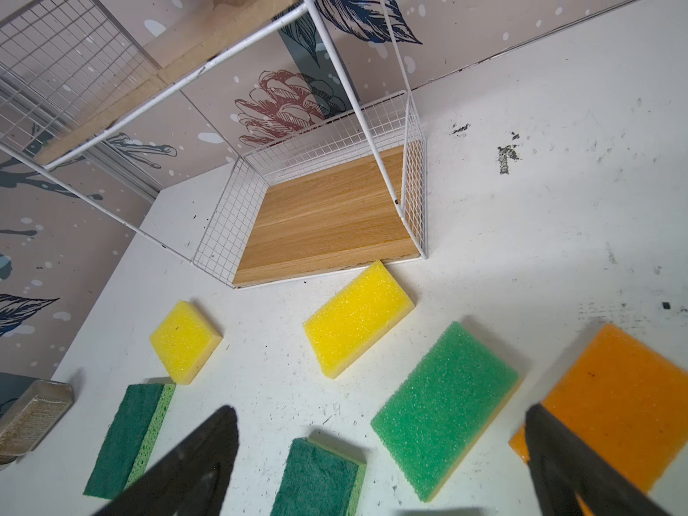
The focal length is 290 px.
Question: Always grabbing the rightmost remaining item in view, which of the orange sponge at (628, 400) or the dark green sponge at (143, 407) gets picked second?
Answer: The dark green sponge.

Question: Which way, left or right, would I slide the gripper in a photo edit to move it away from the dark green sponge at (143, 407)?
Answer: Right.

Question: Is the orange sponge at (628, 400) closest to the right or left edge of the photo?
Answer: Right.

Question: In a depth map coloured red for near and blue for far, would the orange sponge at (628, 400) be redder than the dark green sponge at (143, 407)?
Answer: Yes.

Question: A robot reported the dark green sponge at (143, 407) as the less distant object compared with the orange sponge at (628, 400). Was that report accurate?
Answer: No.

